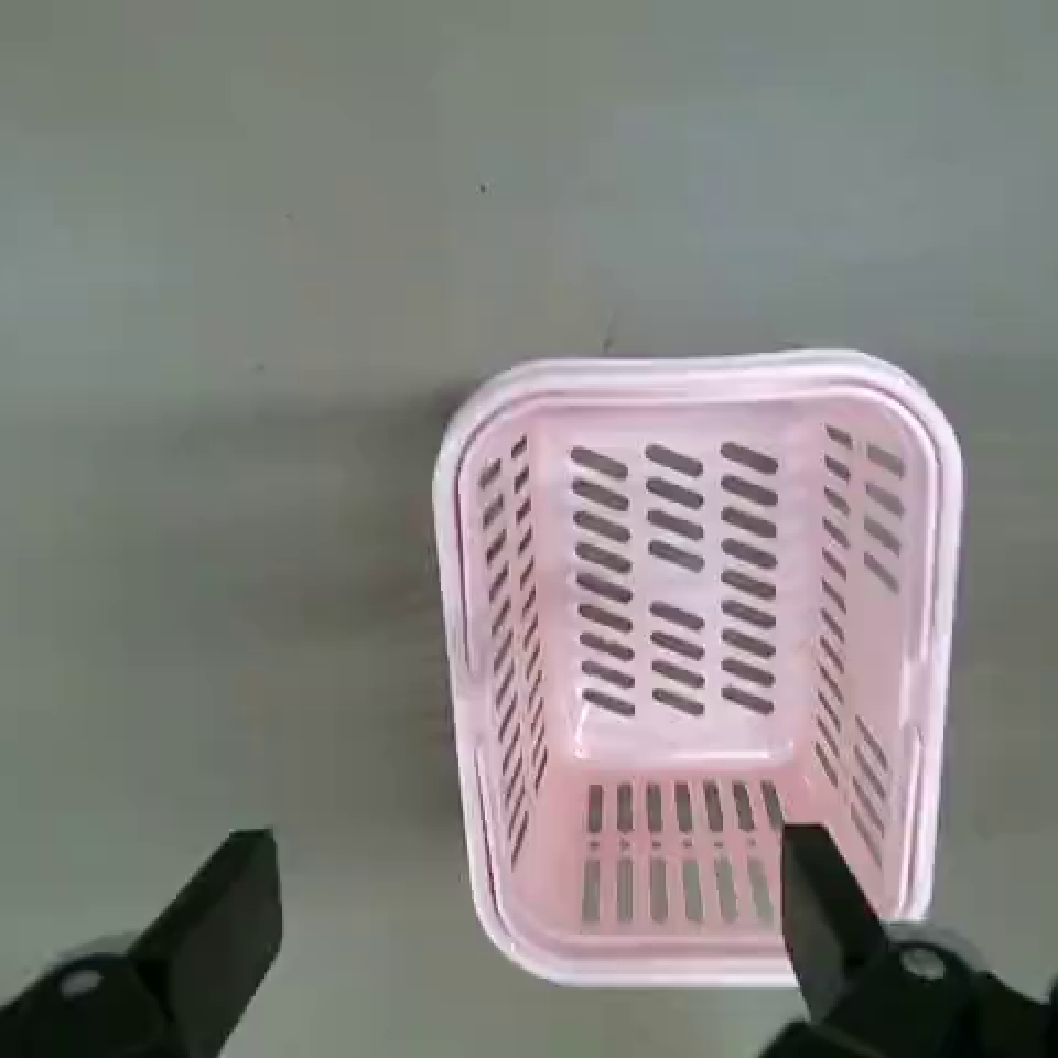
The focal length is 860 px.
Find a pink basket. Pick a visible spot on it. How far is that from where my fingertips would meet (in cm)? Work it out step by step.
Where the fingertips would meet: at (538, 831), depth ~ 15.6 cm
Pink basket: at (702, 552), depth ~ 48.3 cm
Ahead = object depth - fingertip depth = 48.3 - 15.6 = 32.7 cm
Right of the fingertips ~ 7.4 cm
Down from the fingertips ~ -4.4 cm
Straight-line distance = sqrt(ahead**2 + right**2 + down**2) = sqrt(32.7**2 + 7.4**2 + (-4.4)**2) = 33.8 cm
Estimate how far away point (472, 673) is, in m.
0.349
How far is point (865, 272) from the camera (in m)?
0.440
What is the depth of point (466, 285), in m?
0.451
